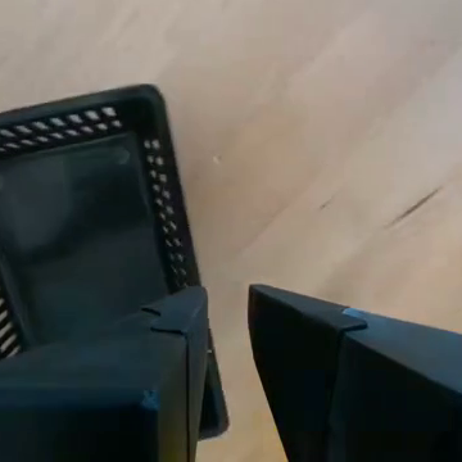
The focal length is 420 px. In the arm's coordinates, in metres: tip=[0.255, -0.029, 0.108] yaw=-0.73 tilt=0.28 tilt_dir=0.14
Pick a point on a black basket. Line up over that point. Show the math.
Black basket: pixel (28, 194)
Going straight down, the gripper lands at: (171, 249)
Gap right in the picture: about -0.067 m
Gap up in the picture: about 0.026 m
Picture right, in the arm's axes = (cos(yaw), sin(yaw)) = (cos(-0.73), sin(-0.73)) = (0.745, -0.667)
Picture up, in the arm's axes = (-sin(yaw), cos(yaw)) = (0.667, 0.745)
Move = gap right * picture right + gap up * picture up = -0.067 * (0.745, -0.667) + 0.026 * (0.667, 0.745) = (-0.033, 0.064) m
Goal = tip + move = (0.255, -0.029) + (-0.033, 0.064) = (0.222, 0.035) m
Distance to move = sqrt((-0.033)^2 + 0.064^2) = 0.072 m
Lined up already (within 0.02 m)? 0.072 >= 0.02, so no
